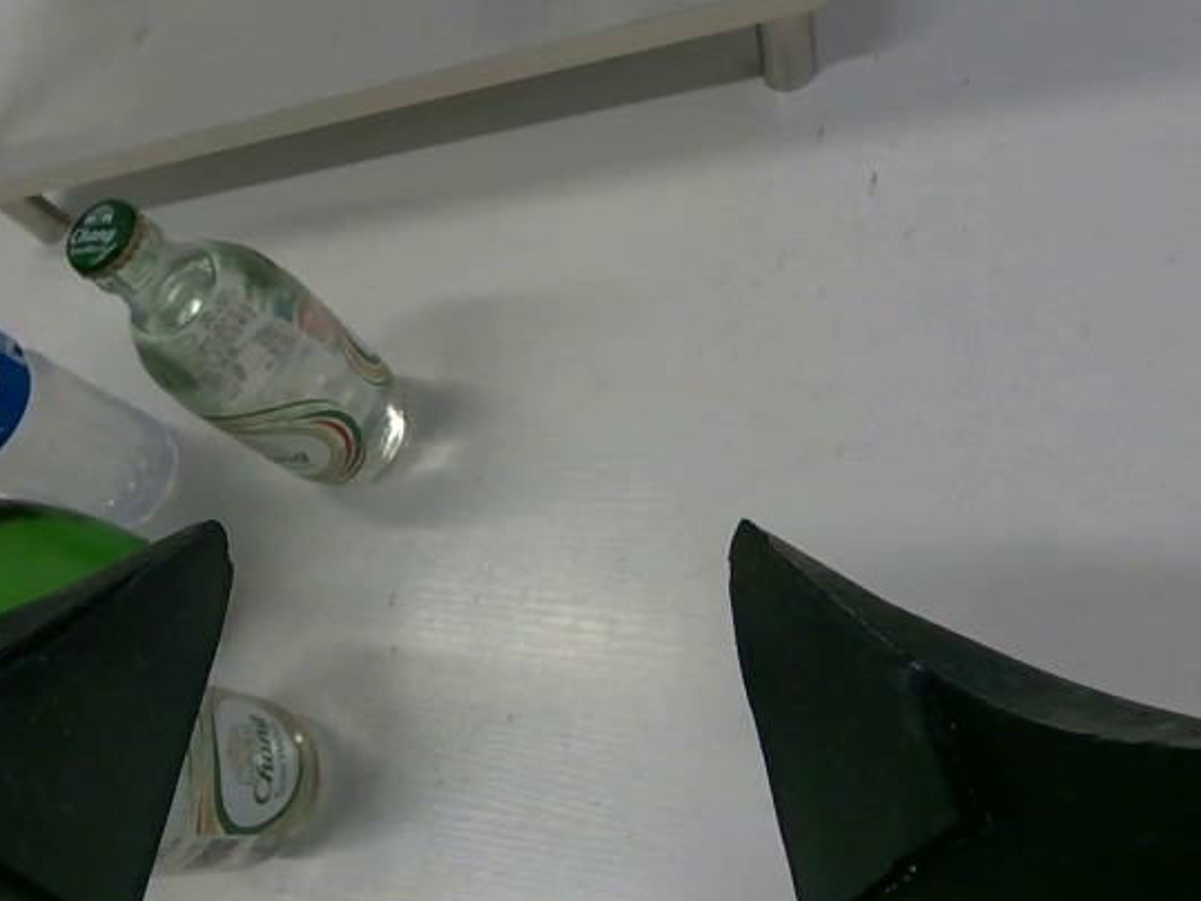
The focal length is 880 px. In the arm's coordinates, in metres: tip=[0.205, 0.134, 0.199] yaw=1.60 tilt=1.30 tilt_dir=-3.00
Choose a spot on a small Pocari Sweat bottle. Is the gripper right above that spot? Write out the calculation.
Small Pocari Sweat bottle: pixel (5, 418)
Spot straight below the gripper: (699, 693)
Gap right in the image ≈ -0.257 m
Gap up in the image ≈ 0.109 m
Image right, in the arm's axes = (cos(yaw), sin(yaw)) = (cos(1.60), sin(1.60)) = (-0.029, 1.000)
Image up, in the arm's axes = (-sin(yaw), cos(yaw)) = (-1.000, -0.029)
Move = gap right × image right + gap up × image up = -0.257 × (-0.029, 1.000) + 0.109 × (-1.000, -0.029) = (-0.102, -0.260) m
Goal = tip + move = (0.205, 0.134) + (-0.102, -0.260) = (0.103, -0.126) m
Length of the move = √((-0.102)² + (-0.260)²) = 0.279 m
Lined up (within 0.02 m)? 0.279 ≥ 0.02, so no
